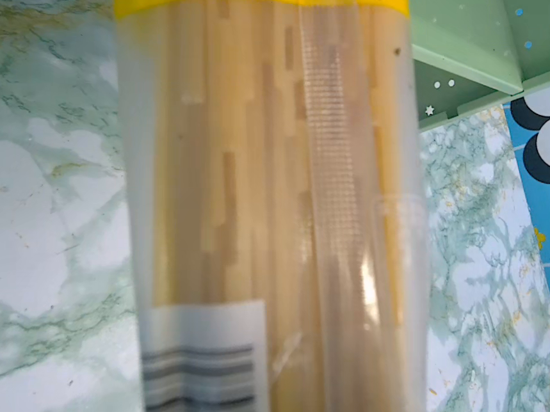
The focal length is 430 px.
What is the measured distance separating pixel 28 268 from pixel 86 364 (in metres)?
0.052

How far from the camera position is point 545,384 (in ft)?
1.758

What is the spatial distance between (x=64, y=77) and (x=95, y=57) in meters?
0.022

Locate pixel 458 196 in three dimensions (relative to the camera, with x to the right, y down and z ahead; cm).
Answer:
(21.1, -1.3, 48.9)

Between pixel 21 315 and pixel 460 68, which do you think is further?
pixel 460 68

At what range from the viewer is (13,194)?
0.215m

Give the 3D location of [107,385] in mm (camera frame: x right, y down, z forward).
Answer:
(-83, 81, 233)

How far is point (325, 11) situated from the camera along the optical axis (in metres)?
0.067

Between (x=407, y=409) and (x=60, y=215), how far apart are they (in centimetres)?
20.8

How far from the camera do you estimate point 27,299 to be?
21.5cm

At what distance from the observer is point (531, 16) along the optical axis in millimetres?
344

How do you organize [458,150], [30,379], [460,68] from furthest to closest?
1. [458,150]
2. [460,68]
3. [30,379]

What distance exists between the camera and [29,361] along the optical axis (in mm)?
213

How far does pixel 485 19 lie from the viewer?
322 millimetres

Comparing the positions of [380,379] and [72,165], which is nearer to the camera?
[380,379]

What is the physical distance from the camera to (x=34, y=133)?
224 millimetres

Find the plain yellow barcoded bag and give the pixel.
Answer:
(266, 112)

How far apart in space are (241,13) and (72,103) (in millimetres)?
207
